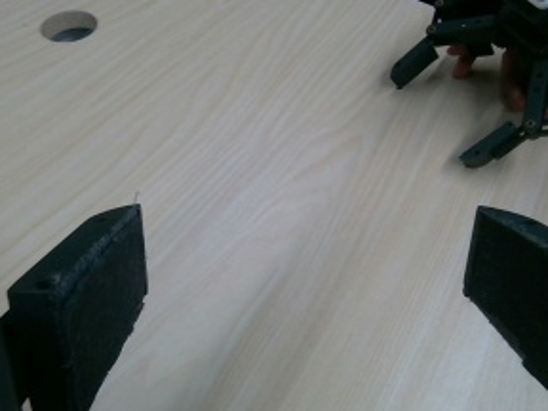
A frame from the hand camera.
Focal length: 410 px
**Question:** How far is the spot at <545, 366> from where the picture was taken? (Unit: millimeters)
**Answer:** 76 mm

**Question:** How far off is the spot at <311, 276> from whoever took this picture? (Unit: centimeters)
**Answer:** 25.1 cm

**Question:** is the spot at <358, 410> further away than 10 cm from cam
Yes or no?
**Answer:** Yes

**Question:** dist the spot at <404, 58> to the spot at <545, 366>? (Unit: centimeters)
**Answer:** 30.1 cm

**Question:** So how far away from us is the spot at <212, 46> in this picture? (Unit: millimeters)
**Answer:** 369 mm

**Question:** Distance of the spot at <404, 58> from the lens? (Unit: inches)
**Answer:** 13.1 in

